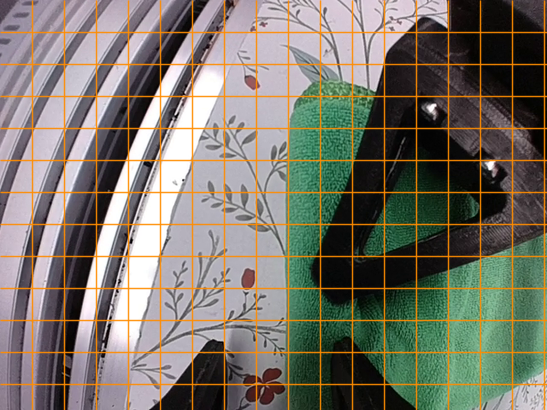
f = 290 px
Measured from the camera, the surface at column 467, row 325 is 109 mm away.
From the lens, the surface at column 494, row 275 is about 114 mm away.
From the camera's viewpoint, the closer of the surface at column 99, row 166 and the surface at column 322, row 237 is the surface at column 322, row 237.
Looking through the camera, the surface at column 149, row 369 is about 102 mm away.
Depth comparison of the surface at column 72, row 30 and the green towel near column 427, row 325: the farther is the surface at column 72, row 30.
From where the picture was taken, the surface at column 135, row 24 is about 124 mm away.
